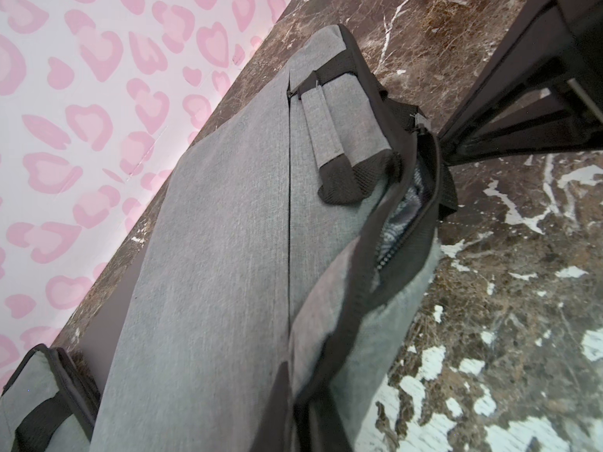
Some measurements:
depth of pixel <182, 75>
I need it in cm. No need to be exact. Don't use digits. -> forty-nine centimetres
Which is the far one, pixel <592, 89> or pixel <50, 225>? -> pixel <50, 225>
hey which is further back, pixel <282, 160> or pixel <339, 149> -> pixel <282, 160>
Tell me how far into the scene pixel <405, 47> sits, measured from the camera. I need it in cm. No need to be exact. Don't use digits. -> thirty-four centimetres
How far away from the viewer does pixel <481, 324> sit? I need it in cm. No need to be exact. Don't use digits. -> eighteen centimetres
